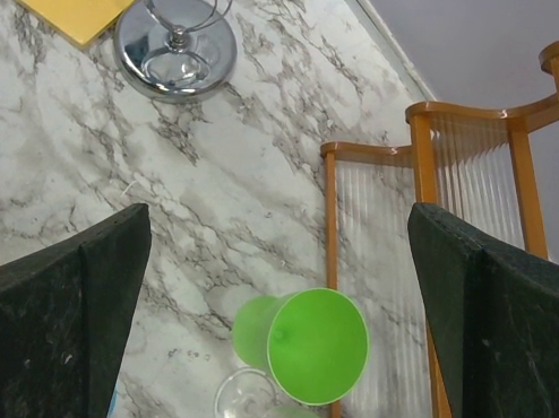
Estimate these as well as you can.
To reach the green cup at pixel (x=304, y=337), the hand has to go right.
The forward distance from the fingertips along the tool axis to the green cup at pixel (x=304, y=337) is 0.055 metres.
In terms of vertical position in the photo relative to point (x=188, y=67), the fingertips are further down.
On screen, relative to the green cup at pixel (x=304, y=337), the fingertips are higher.
